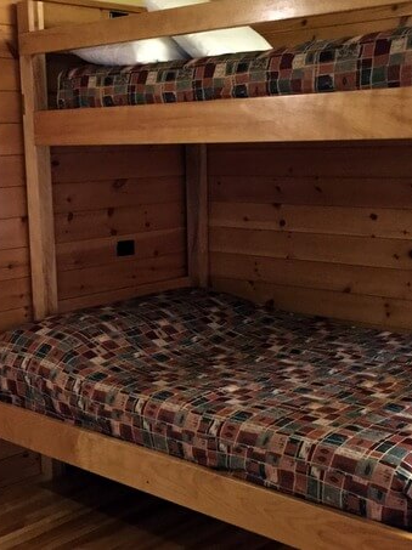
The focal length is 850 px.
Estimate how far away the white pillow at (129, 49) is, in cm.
273.0
